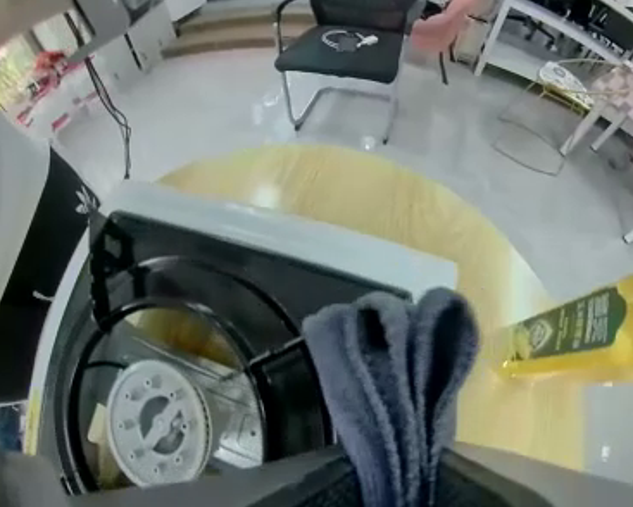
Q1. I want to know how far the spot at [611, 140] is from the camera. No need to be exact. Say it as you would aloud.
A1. One hundred thirty-one centimetres.

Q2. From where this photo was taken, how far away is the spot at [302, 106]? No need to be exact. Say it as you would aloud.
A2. One hundred fifty-four centimetres.

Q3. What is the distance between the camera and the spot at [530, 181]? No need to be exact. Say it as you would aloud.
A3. One hundred fourteen centimetres.

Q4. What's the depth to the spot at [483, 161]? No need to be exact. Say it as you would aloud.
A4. One hundred twenty-three centimetres.

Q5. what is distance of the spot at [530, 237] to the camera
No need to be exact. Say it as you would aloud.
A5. Ninety-nine centimetres.

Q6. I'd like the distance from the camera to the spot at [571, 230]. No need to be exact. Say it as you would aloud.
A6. Ninety-eight centimetres.

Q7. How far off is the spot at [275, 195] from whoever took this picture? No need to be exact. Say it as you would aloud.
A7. Twenty-eight centimetres.

